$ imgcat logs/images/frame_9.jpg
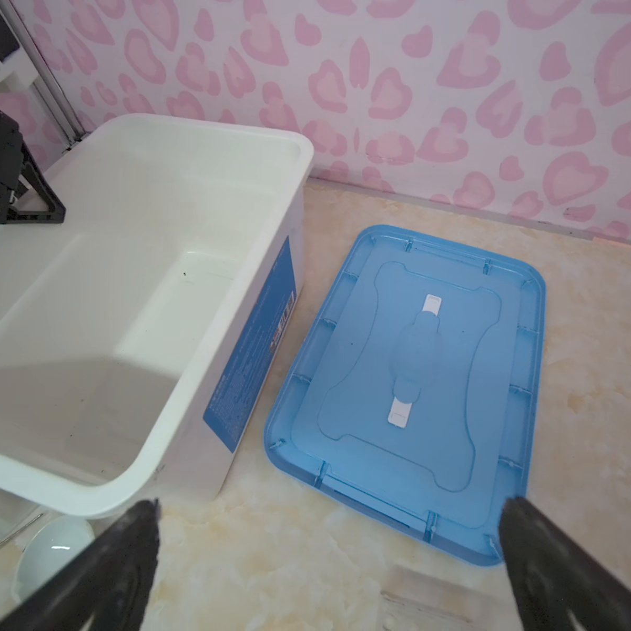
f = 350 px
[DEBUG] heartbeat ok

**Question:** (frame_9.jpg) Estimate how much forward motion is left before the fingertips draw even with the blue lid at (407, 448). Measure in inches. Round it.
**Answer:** roughly 8 inches

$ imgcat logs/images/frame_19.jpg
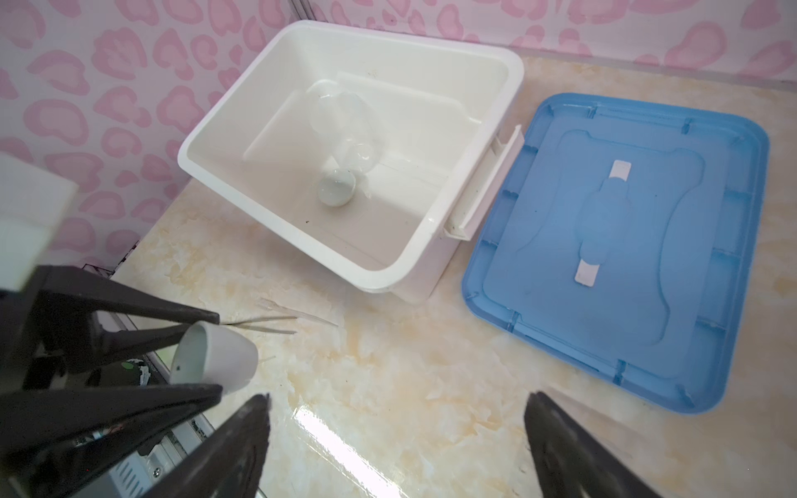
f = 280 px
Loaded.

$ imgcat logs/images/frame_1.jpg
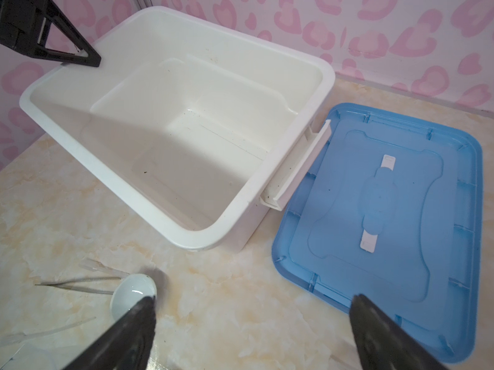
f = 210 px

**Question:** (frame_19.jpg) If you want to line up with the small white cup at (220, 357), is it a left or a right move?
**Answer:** left

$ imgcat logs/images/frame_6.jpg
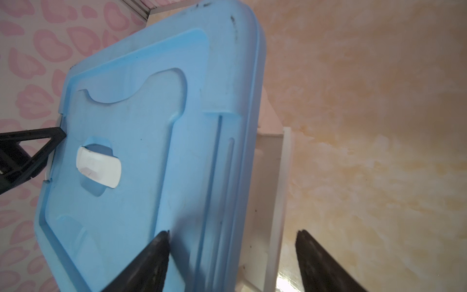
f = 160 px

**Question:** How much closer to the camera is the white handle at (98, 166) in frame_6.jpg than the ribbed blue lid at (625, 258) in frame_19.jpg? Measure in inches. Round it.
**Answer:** 6 inches

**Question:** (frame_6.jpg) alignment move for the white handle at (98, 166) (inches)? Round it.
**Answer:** left 5 inches / up 0 inches

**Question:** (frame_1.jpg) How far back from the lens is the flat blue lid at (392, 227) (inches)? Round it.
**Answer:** roughly 12 inches

